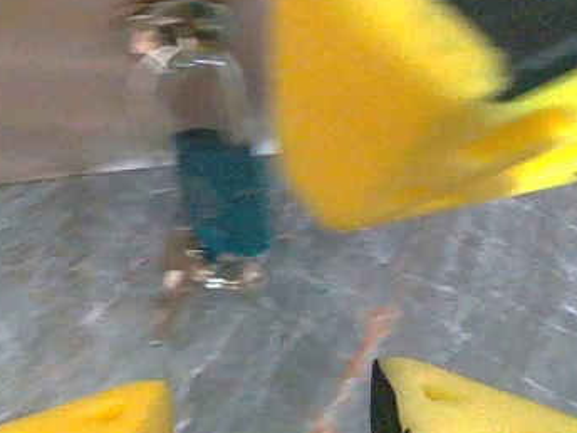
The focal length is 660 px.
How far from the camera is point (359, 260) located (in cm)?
17.4

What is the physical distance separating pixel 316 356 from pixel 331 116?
97 millimetres

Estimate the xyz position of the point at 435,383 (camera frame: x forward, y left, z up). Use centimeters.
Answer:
(8.7, -1.8, -2.1)

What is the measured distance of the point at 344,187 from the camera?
0.249 ft

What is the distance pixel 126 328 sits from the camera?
0.149 metres

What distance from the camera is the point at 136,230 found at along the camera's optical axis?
0.529 ft

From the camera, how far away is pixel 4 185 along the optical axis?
15.7 centimetres

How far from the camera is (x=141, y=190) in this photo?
166 mm

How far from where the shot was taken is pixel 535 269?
18.9 cm

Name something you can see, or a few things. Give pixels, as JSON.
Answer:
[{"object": "padlock", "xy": [222, 192]}]

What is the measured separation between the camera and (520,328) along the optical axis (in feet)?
0.583

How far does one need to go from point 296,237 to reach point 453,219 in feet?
0.158

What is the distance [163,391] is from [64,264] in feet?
0.237

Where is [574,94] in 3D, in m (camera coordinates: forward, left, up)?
(0.061, -0.027, 0.011)

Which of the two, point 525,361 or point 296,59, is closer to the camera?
point 296,59

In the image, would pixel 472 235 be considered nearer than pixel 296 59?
No

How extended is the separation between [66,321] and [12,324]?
1.1 cm

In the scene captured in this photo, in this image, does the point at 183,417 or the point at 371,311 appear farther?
the point at 371,311
